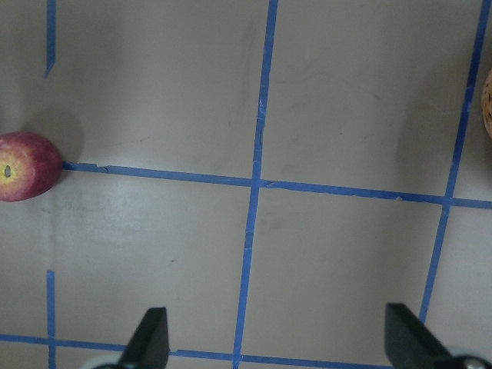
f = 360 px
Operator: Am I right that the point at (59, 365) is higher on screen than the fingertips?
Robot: No.
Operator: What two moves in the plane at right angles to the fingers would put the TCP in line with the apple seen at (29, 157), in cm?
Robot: Left 23.7 centimetres, up 6.2 centimetres.
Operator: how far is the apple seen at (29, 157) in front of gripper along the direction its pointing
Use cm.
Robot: 21.4 centimetres.
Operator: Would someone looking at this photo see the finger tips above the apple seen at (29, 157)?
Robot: No.
